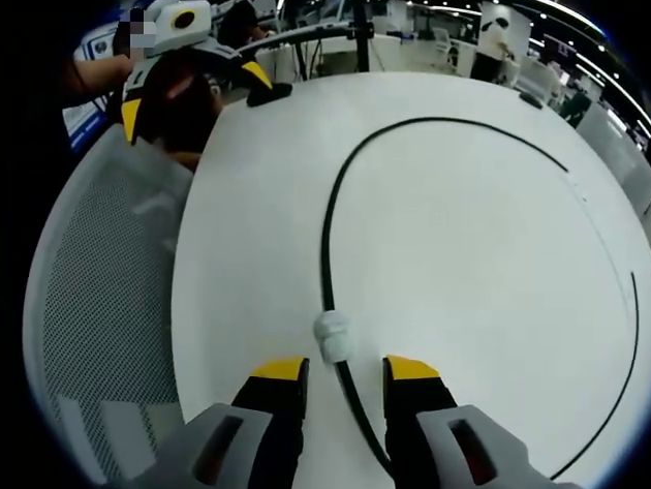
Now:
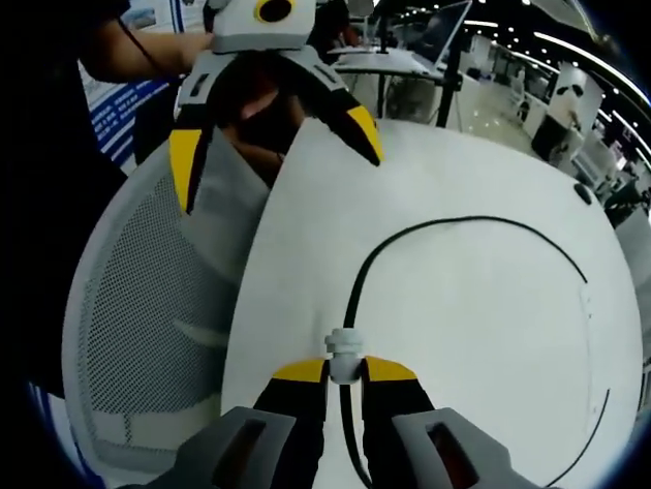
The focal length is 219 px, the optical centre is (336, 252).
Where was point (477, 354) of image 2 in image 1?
[479, 263]
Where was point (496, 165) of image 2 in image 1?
[429, 90]
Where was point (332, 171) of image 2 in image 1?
[252, 135]
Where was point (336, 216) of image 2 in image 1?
[261, 169]
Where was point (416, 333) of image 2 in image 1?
[387, 257]
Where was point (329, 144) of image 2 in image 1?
[248, 117]
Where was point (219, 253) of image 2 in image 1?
[152, 249]
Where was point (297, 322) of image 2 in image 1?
[234, 289]
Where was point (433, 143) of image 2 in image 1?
[356, 86]
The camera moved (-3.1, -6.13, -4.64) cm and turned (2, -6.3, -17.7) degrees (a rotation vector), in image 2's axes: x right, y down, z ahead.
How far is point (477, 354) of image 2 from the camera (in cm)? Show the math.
Match in image 1: (479, 263)
Lens distortion: too large to triangulate
Estimated depth ~ 19.1 cm
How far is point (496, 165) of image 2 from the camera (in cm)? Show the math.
Match in image 1: (429, 90)
Lens distortion: too large to triangulate
Estimated depth ~ 38.1 cm
